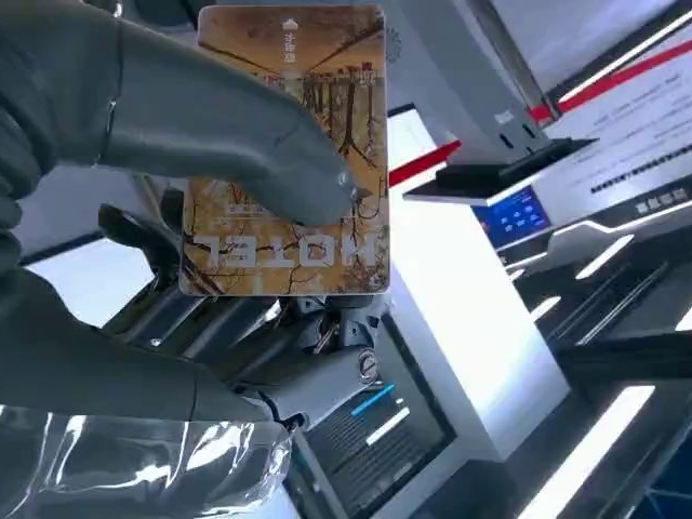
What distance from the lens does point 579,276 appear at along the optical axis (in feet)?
17.523

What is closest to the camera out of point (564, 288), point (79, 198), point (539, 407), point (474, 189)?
point (474, 189)

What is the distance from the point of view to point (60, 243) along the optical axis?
2.737m

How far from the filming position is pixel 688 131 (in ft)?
18.304

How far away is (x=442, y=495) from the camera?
317.3 centimetres

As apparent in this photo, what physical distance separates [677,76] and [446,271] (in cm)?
452.2

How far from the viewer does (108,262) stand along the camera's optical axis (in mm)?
2856

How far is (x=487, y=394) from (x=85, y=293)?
268.0 cm

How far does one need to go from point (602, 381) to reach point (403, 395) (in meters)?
1.463

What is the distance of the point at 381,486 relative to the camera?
3279 mm

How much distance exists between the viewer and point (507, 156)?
119.5 cm

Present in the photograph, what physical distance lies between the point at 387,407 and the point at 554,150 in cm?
272.0

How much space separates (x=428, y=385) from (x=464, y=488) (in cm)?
73.7

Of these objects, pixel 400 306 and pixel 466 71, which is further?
pixel 400 306

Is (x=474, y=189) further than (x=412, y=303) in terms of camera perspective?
No

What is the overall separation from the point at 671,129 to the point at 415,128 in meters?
3.967

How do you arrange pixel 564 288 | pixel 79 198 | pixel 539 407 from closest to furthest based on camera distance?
pixel 79 198 → pixel 539 407 → pixel 564 288

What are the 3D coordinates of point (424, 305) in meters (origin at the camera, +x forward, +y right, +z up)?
(3.240, 0.541, -0.319)

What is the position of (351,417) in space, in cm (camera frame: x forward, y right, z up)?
(337.2, 4.2, -114.9)

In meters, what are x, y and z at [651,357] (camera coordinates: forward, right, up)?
(3.242, 2.127, -0.683)

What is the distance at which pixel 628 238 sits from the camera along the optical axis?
563.8 centimetres

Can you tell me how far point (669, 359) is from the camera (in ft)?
10.316

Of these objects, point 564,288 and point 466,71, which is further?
point 564,288
